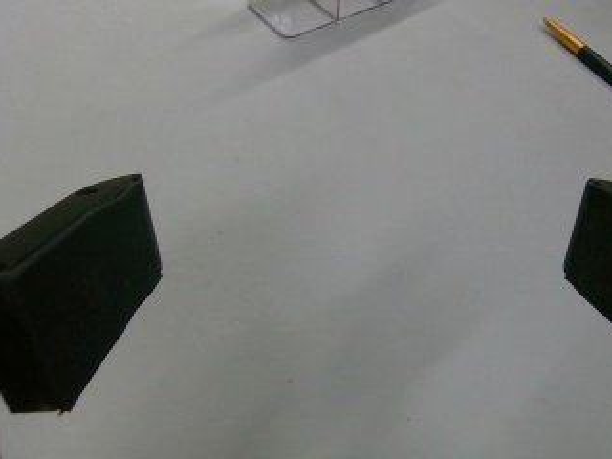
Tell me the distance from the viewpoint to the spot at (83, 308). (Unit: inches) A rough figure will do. 3 inches
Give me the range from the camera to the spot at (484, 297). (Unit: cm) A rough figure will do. 18 centimeters
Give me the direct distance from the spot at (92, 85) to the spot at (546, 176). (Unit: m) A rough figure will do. 0.27 meters
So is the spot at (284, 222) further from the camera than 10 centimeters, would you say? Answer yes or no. yes
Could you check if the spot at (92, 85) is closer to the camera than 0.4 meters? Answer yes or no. yes
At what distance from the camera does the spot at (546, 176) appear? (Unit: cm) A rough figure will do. 21 centimeters
